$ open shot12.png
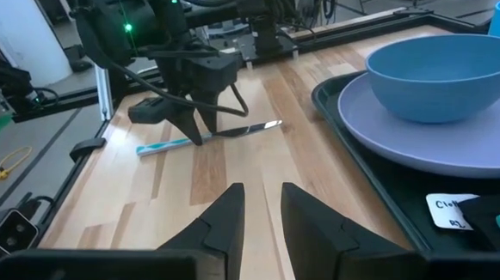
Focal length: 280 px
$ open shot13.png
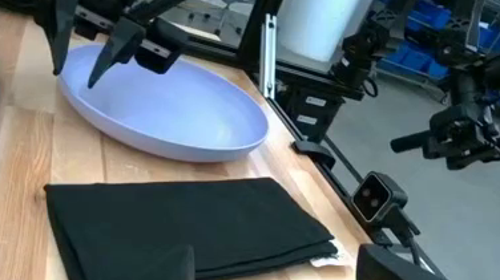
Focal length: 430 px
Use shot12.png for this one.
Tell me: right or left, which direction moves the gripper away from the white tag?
Left
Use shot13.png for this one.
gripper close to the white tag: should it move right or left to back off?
Left
